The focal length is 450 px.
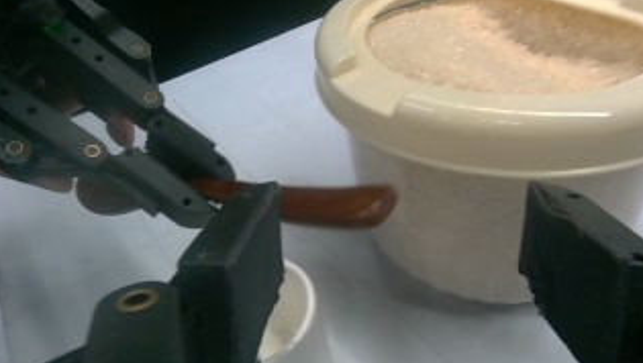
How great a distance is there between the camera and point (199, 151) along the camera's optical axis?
0.178 metres

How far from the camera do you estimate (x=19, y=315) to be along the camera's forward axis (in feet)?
1.050

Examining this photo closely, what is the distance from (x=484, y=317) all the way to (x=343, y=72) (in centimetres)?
16.7

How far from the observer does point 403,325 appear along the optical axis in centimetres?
26.4

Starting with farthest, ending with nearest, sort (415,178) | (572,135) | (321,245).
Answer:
(321,245) > (415,178) > (572,135)

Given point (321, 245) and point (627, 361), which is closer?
point (627, 361)

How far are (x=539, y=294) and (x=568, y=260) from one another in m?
0.014

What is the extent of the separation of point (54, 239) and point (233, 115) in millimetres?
196

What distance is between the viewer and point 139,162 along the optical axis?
16.6cm

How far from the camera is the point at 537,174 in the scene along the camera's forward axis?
0.159 meters

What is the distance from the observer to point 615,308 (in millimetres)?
67

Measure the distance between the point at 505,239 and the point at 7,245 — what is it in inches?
14.88

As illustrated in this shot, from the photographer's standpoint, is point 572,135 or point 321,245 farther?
point 321,245

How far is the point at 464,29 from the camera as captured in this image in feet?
0.836

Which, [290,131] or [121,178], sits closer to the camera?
[121,178]

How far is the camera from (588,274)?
0.073 m

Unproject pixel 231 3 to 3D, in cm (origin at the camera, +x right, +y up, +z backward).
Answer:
(-20.1, 40.5, -103.2)

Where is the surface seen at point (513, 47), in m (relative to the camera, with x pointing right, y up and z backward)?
(0.110, 0.077, -0.247)

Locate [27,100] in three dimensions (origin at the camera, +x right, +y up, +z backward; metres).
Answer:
(-0.101, 0.028, -0.163)

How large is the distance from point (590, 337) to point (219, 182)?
14.1cm

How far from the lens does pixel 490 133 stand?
6.15 inches

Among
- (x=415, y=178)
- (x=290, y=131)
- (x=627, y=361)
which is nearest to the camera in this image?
(x=627, y=361)

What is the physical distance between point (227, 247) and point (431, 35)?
20.2 centimetres
